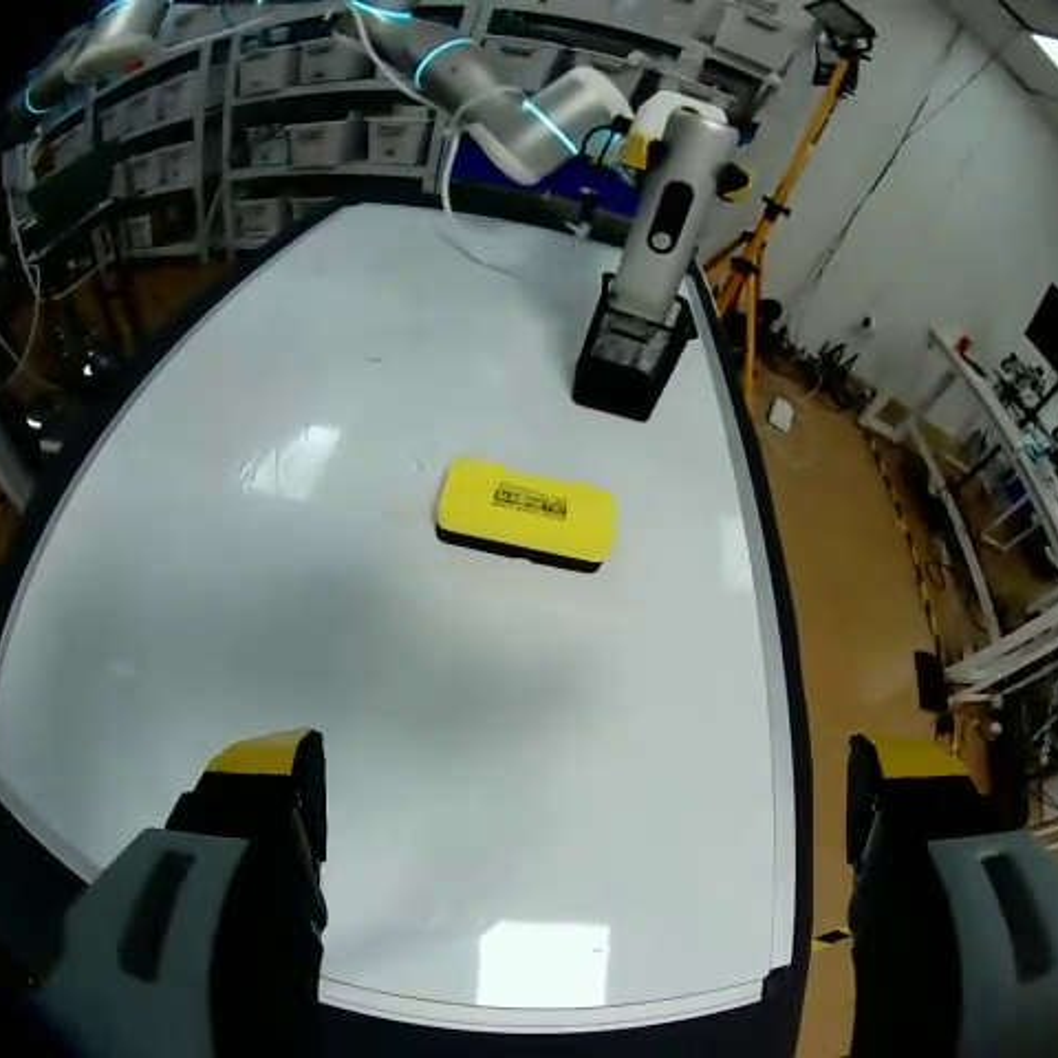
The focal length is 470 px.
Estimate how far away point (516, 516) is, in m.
0.281
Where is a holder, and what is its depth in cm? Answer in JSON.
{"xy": [627, 364], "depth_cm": 35.6}
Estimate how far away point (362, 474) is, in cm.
29.1
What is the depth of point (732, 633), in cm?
30.5
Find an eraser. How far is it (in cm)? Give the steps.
Location: (523, 512)
Endpoints: (439, 494), (614, 532)
Size in pixels = sqrt((614 - 439)^2 + (532 - 494)^2) = 179 px
Real size ≈ 11.1 cm
Depth = focal length * real size / size in pixels = 470 * 11.1 / 179 = 29.1 cm
